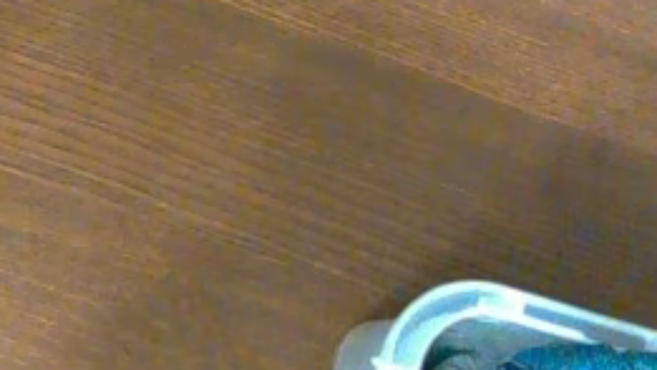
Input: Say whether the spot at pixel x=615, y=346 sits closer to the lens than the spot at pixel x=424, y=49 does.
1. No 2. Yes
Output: 2
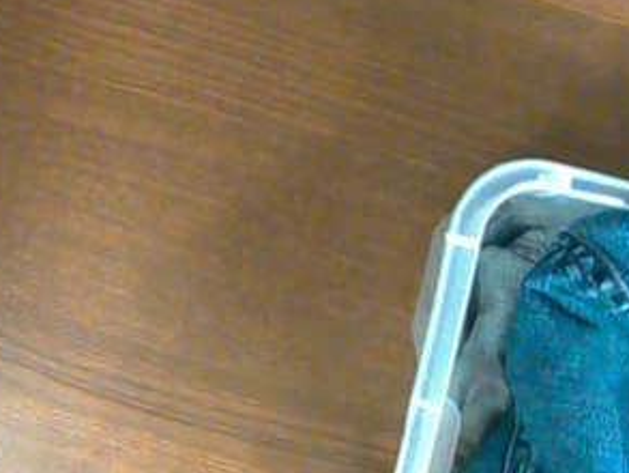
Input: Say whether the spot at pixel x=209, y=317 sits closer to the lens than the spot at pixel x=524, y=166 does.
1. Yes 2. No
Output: 2
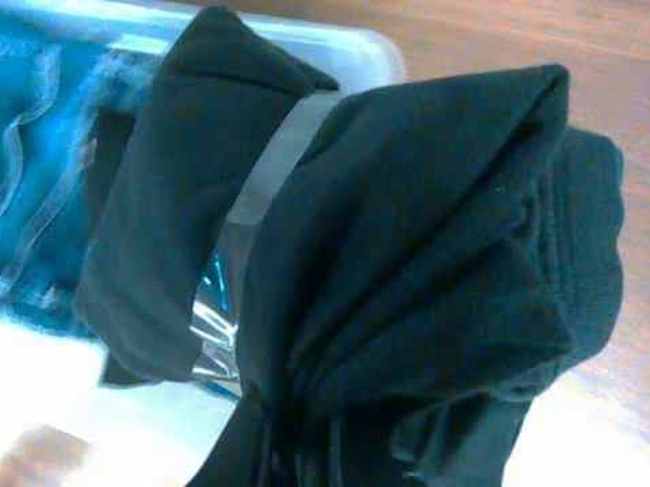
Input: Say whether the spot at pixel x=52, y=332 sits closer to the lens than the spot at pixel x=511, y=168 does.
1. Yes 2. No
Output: 2
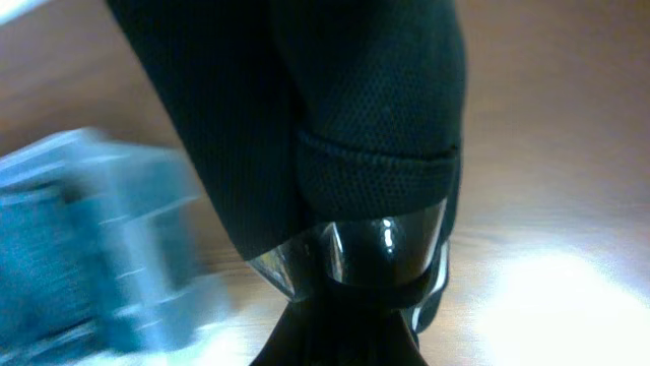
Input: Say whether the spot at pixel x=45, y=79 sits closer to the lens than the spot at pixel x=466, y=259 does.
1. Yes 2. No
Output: 2
